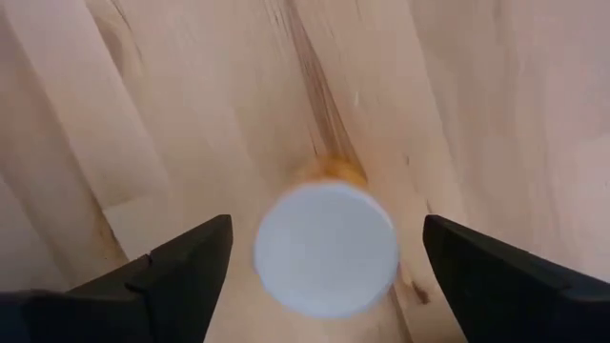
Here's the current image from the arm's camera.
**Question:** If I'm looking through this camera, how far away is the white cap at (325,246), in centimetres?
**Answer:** 8.9

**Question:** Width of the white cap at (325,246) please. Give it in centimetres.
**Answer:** 4.2

